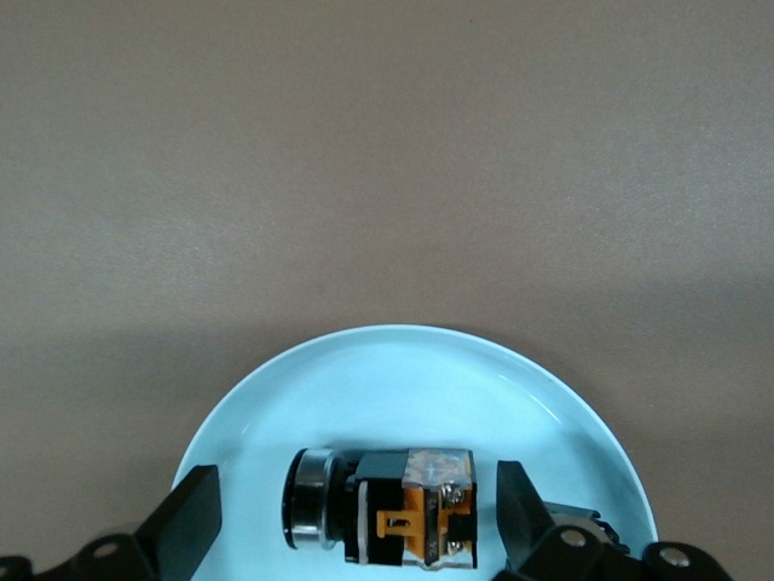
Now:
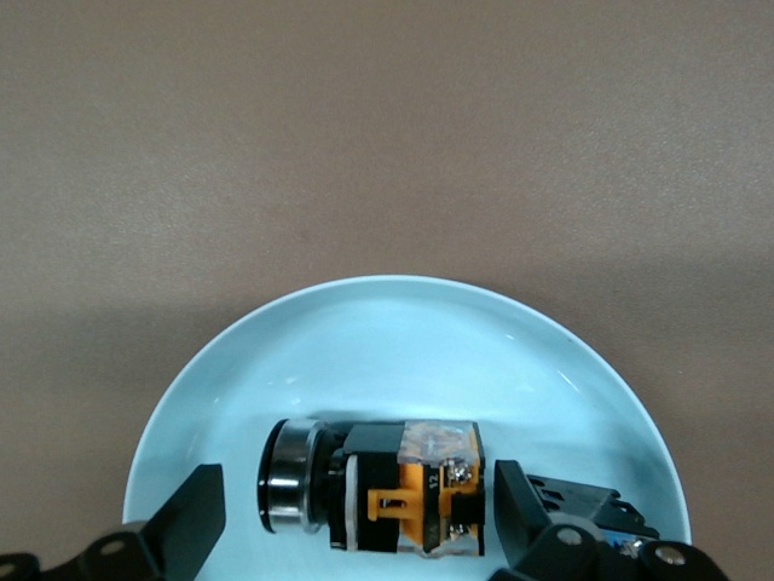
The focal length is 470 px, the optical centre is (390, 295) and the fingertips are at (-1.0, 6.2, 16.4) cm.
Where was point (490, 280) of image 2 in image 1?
[482, 325]
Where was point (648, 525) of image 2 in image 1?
[624, 543]
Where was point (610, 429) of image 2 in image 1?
[589, 456]
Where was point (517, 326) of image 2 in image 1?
[506, 367]
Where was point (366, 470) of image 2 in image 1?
[374, 494]
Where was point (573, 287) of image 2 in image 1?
[555, 331]
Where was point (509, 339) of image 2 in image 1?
[500, 378]
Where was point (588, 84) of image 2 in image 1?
[564, 156]
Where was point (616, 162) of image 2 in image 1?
[590, 223]
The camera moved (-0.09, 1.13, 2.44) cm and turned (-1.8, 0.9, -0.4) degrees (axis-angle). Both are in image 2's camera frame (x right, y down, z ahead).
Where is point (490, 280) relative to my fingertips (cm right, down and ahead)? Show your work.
In image 1: (482, 325)
Lens distortion: small
Without the rotation = (482, 325) rotated by (1.8, -0.9, 0.4) degrees = (474, 311)
Disparity in y = 311 - 280 = 31 px
Pixels from centre = 311 - 295 = 16 px
Depth = (focal length * move down - pixels from centre * move ahead) / disparity = (470 * 1.13 - 16 * 2.44) / 31 = (531.1 - 39.04) / 31 = 492.06 / 31 = 15.9 cm
Right of the camera = (x - centre x) * depth / focal length = (490 - 390) * 15.9 / 470 = 3.4 cm
Down from the camera = (y - centre y) * depth / focal length = (280 - 295) * 15.9 / 470 = -0.5 cm
From the fingertips = (right, down, depth) - fingertips = (3.4, -0.5, 15.9) - (-1.0, 6.2, 16.4) = (4.4, -6.7, -0.5) cm
If I closed now, would that point be between the fingertips? no
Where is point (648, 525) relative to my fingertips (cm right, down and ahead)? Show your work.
In image 1: (624, 543)
Lens distortion: small
Without the rotation = (624, 543) rotated by (1.8, -0.9, 0.4) degrees = (610, 524)
Disparity in x = 610 - 648 = -38 px
Pixels from centre = 610 - 390 = 220 px
Depth = (focal length * move right - pixels from centre * move ahead) / disparity = (470 * (-0.09) - 220 * 2.44) / (-38) = (-42.3 - 536.8) / (-38) = -579.1 / (-38) = 15.2 cm
Right of the camera = (x - centre x) * depth / focal length = (648 - 390) * 15.2 / 470 = 8.3 cm
Down from the camera = (y - centre y) * depth / focal length = (525 - 295) * 15.2 / 470 = 7.4 cm
From the fingertips = (right, down, depth) - fingertips = (8.3, 7.4, 15.2) - (-1.0, 6.2, 16.4) = (9.3, 1.2, -1.2) cm
If I closed now, would that point be between the fingertips? no
